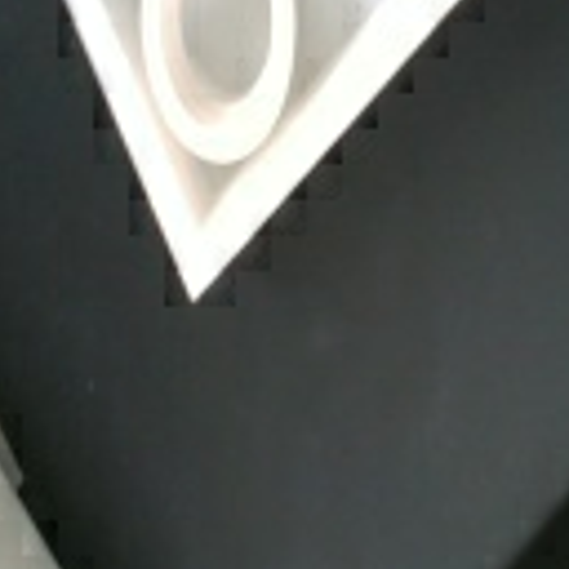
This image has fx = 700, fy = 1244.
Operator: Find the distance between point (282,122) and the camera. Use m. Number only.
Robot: 0.161
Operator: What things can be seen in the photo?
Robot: A pale angular frame with a rounded ring inside, a dark surface, and a grey edge in a corner
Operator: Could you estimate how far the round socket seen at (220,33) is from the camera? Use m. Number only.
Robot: 0.174
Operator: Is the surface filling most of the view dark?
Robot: Yes, it is dark.
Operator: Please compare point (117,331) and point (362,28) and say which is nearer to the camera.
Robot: point (362,28)
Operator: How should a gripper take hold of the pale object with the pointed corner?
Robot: Grip one of its straight outer walls gently, keeping clear of the ring inside.
